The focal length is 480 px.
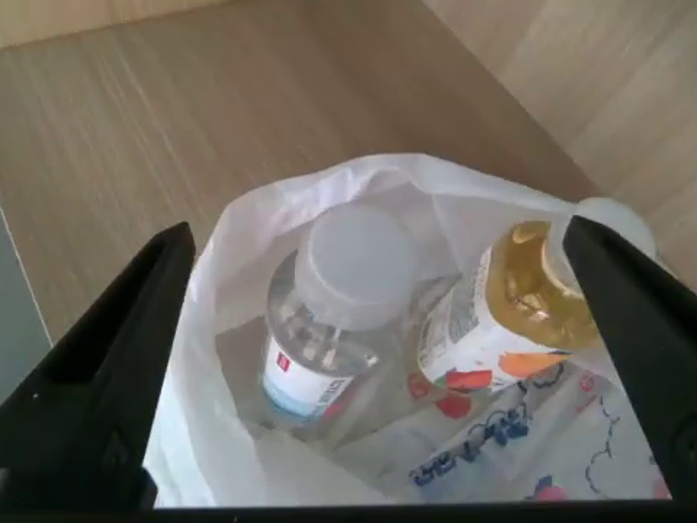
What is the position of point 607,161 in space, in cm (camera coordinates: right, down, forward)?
(22.0, -8.5, 40.2)

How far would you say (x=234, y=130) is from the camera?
0.42m

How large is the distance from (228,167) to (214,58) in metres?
0.13

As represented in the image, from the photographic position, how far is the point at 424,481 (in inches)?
10.90

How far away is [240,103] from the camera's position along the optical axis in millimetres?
434

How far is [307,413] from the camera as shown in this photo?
11.17 inches

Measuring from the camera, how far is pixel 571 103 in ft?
1.34

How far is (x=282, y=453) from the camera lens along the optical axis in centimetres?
25.8

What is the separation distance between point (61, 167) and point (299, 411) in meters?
0.27

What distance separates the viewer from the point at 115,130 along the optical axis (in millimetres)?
390

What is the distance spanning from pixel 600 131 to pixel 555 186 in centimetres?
7.6

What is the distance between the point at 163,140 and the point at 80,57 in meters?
0.12

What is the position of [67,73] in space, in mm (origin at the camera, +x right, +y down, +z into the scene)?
(-247, -165, 405)

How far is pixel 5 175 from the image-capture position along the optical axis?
35.3 cm

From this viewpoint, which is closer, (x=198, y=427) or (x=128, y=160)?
(x=198, y=427)

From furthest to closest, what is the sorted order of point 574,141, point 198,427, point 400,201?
point 574,141 > point 400,201 > point 198,427

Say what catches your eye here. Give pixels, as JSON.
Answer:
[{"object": "white cap", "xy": [349, 284]}]

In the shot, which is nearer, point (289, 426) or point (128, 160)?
point (289, 426)
